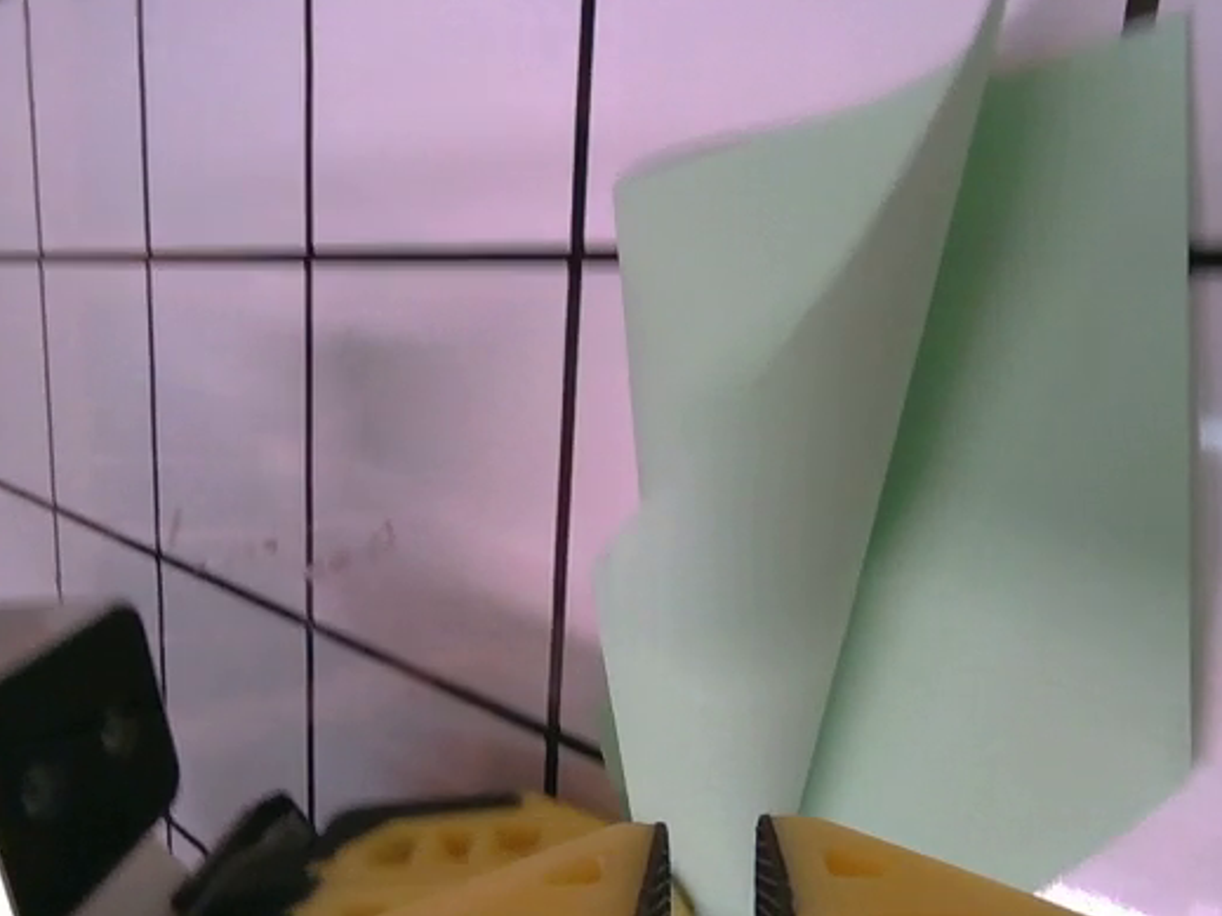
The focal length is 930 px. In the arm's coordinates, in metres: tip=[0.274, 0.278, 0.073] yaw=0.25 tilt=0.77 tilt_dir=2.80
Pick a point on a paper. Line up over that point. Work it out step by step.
Paper: at (912, 627)
Where the gripper would land: (970, 725)
Offset right in the image ≈ -0.009 m
Offset up in the image ≈ 0.015 m
Image right, in the arm's axes = (cos(yaw), sin(yaw)) = (cos(0.25), sin(0.25)) = (0.969, 0.247)
Image up, in the arm's axes = (-sin(yaw), cos(yaw)) = (-0.247, 0.969)
Move = offset right × image right + offset up × image up = -0.009 × (0.969, 0.247) + 0.015 × (-0.247, 0.969) = (-0.012, 0.012) m
Target = tip + move = (0.274, 0.278) + (-0.012, 0.012) = (0.262, 0.290) m
Distance to move = √((-0.012)² + 0.012²) = 0.017 m
Lined up before the move (within 0.02 m)? 0.017 < 0.02, so yes
